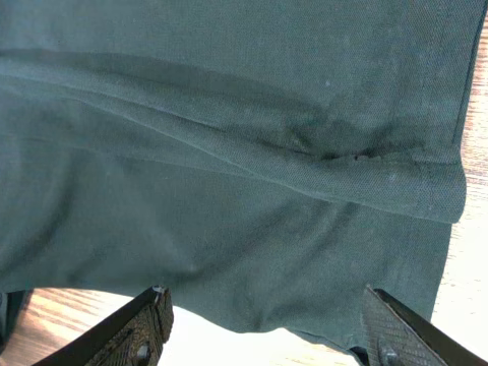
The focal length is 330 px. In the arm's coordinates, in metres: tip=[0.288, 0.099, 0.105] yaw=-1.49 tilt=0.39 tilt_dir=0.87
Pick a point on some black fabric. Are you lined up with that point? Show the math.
Black fabric: pixel (202, 145)
Going straight down, the gripper lands at: (319, 210)
Offset right in the image: about -0.073 m
Offset up in the image: about 0.039 m
Image right, in the arm's axes = (cos(yaw), sin(yaw)) = (cos(-1.49), sin(-1.49)) = (0.081, -0.997)
Image up, in the arm's axes = (-sin(yaw), cos(yaw)) = (0.997, 0.081)
Move = offset right * image right + offset up * image up = -0.073 * (0.081, -0.997) + 0.039 * (0.997, 0.081) = (0.033, 0.076) m
New position = tip + move = (0.288, 0.099) + (0.033, 0.076) = (0.321, 0.175) m
Distance to move = sqrt(0.033^2 + 0.076^2) = 0.083 m
Lined up (within 0.02 m)? 0.083 >= 0.02, so no
